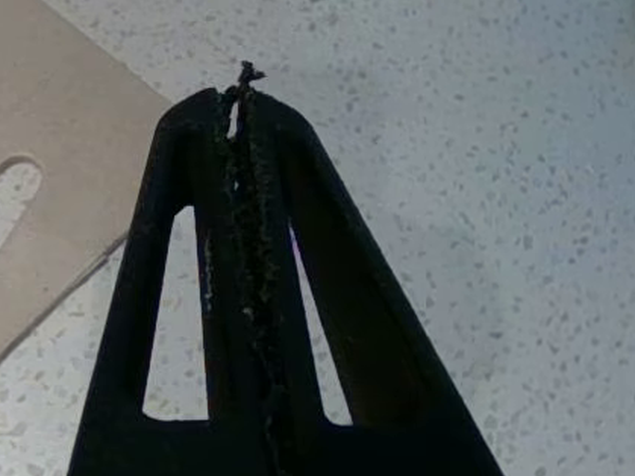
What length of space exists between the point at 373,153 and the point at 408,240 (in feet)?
0.109

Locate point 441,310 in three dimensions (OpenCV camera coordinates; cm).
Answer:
(3.7, 2.2, 32.8)

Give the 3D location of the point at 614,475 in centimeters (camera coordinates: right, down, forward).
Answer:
(8.5, 6.9, 31.6)

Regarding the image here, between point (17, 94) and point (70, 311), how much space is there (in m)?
0.081

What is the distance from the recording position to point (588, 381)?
1.070 feet

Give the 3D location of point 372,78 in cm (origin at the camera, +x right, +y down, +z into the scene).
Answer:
(1.8, -5.8, 35.9)

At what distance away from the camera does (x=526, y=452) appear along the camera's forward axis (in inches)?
12.33

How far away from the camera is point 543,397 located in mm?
322

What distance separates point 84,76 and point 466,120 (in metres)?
0.136

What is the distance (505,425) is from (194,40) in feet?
0.546

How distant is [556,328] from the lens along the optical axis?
332 millimetres

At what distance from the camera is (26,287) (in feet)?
0.998

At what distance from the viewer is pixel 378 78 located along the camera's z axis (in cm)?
35.9

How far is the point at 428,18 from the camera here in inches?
14.66

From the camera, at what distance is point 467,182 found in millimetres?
348

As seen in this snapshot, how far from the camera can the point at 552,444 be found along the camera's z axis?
12.43 inches
